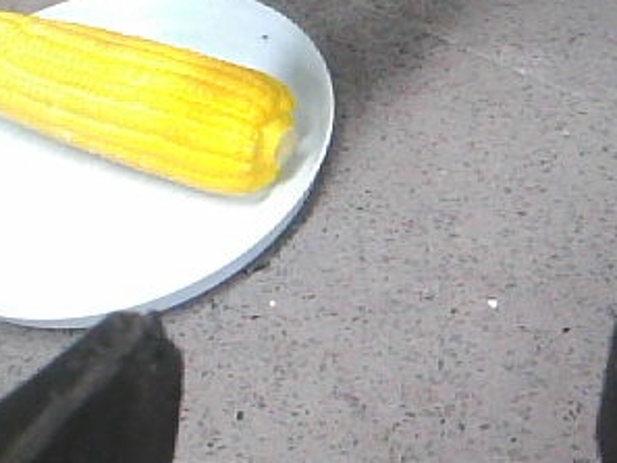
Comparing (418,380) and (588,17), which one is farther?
(588,17)

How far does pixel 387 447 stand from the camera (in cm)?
33.7

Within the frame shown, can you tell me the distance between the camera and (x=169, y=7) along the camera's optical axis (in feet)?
1.55

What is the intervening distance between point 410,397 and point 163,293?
9.5cm

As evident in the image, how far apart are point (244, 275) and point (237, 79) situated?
0.07m

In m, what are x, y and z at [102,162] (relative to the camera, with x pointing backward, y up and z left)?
(-0.435, 0.029, 0.086)

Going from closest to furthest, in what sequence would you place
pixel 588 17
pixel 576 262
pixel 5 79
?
pixel 576 262 < pixel 5 79 < pixel 588 17

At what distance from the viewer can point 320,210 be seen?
1.323ft

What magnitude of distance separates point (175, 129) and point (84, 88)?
0.140ft

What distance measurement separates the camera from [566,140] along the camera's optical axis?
40.6cm

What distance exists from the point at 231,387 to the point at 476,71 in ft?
0.58

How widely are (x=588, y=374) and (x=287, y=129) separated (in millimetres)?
144

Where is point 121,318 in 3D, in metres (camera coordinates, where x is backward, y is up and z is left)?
(-0.113, -0.009, 0.020)

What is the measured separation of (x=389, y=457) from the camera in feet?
1.10

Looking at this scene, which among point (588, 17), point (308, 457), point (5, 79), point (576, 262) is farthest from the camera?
point (588, 17)

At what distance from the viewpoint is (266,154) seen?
15.25 inches

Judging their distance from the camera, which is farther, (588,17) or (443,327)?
(588,17)

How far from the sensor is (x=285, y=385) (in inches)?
14.08

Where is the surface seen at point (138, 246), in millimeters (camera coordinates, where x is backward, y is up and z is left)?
(-402, -5, 65)

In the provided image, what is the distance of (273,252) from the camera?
1.292 ft

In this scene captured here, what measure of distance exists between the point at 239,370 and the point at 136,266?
6.3cm

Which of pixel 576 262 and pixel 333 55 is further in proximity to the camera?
pixel 333 55

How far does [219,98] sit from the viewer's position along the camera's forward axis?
0.38 metres
